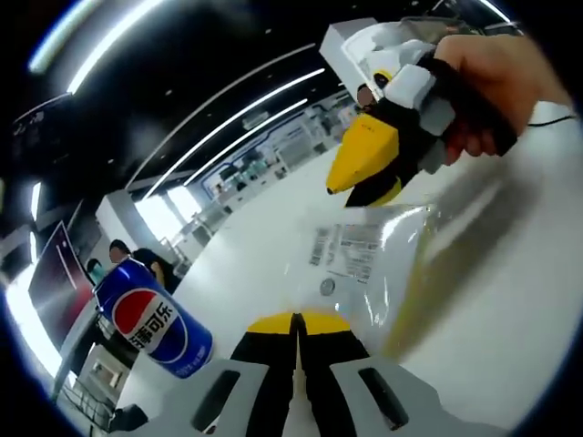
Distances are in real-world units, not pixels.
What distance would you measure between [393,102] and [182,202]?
5549 mm

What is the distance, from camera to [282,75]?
332.1 centimetres

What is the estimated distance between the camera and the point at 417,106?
2.87 inches

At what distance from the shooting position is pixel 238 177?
5.094 metres

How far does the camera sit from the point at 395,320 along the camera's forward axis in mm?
88

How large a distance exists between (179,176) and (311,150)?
408.7 cm

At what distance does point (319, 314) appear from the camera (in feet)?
0.322

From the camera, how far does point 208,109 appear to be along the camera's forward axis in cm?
306.1

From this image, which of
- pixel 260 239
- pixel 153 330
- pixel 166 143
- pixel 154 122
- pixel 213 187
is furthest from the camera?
pixel 213 187

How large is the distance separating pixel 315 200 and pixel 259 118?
5.137m

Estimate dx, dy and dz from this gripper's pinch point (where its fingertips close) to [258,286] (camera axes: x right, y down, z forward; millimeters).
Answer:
(-39, 21, 79)

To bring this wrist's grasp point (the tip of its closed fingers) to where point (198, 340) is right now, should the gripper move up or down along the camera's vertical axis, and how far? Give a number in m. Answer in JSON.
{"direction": "down", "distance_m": 0.050}

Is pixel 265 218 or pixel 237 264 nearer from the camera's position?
pixel 237 264

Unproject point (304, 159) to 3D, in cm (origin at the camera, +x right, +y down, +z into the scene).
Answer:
(12.1, -81.8, 247.6)

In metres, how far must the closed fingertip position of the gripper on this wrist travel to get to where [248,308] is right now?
0.075

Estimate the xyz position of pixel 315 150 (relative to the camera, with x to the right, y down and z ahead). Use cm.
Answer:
(26.8, -94.6, 245.7)

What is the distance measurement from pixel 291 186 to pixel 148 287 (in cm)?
55.9

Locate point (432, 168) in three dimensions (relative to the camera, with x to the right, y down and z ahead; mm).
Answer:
(99, -38, 111)

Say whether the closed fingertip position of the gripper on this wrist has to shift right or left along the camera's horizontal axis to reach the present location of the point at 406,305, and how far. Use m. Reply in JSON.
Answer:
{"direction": "right", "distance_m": 0.067}

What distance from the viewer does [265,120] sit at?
464.0 centimetres

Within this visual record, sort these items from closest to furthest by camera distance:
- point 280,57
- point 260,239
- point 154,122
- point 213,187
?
point 260,239, point 154,122, point 280,57, point 213,187

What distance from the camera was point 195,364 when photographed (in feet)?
0.363

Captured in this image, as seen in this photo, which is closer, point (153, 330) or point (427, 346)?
point (427, 346)

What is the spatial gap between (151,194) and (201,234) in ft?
8.978

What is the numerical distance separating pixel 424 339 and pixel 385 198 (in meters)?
0.093

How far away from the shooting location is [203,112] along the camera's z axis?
3023 millimetres
